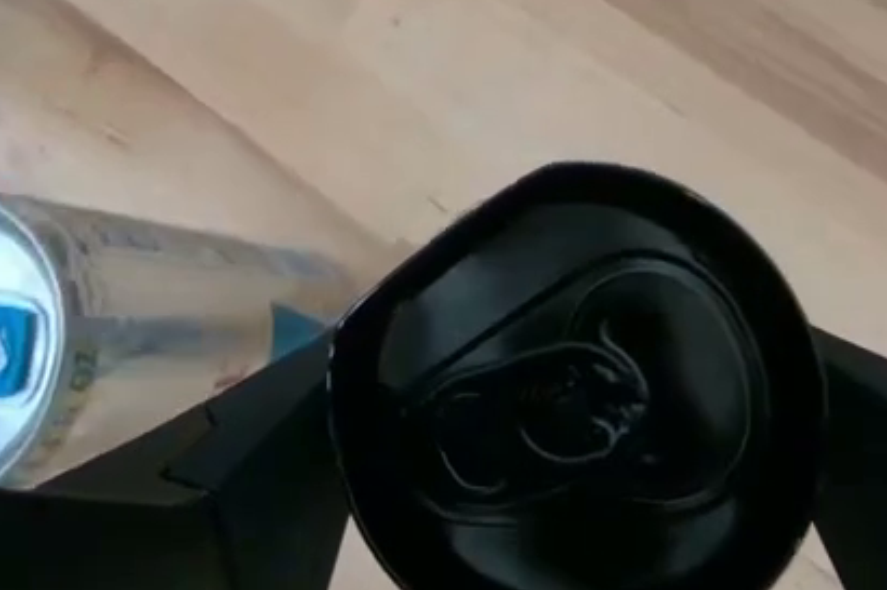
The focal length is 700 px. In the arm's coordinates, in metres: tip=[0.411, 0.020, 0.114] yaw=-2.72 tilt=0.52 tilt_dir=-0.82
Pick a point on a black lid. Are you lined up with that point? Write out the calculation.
Black lid: pixel (570, 379)
Going straight down, the gripper lands at: (580, 341)
Gap right in the picture ≈ 0.001 m
Gap up in the picture ≈ -0.004 m
Picture right, in the arm's axes = (cos(yaw), sin(yaw)) = (cos(-2.72), sin(-2.72)) = (-0.912, -0.409)
Picture up, in the arm's axes = (-sin(yaw), cos(yaw)) = (0.409, -0.912)
Move = gap right · picture right + gap up · picture up = 0.001 · (-0.912, -0.409) + (-0.004) · (0.409, -0.912) = (-0.003, 0.003) m
Target = tip + move = (0.411, 0.020) + (-0.003, 0.003) = (0.408, 0.023) m
Distance to move = √((-0.003)² + 0.003²) = 0.004 m
Lined up (within 0.02 m)? 0.004 < 0.02, so yes
